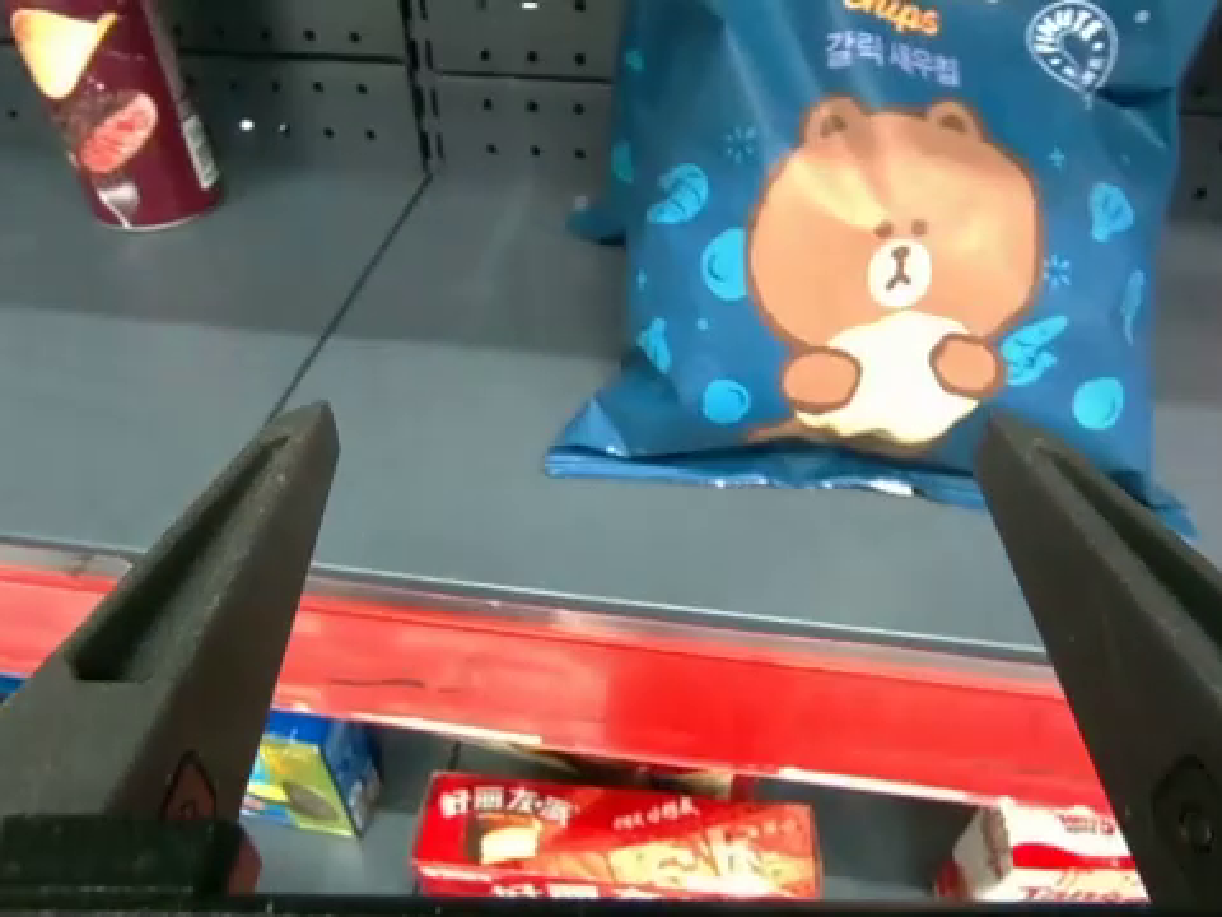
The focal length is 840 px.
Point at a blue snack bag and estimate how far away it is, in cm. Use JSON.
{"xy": [887, 258], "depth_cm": 24.2}
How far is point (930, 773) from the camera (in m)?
0.255
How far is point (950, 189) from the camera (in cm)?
23.8
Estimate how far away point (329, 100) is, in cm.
44.9
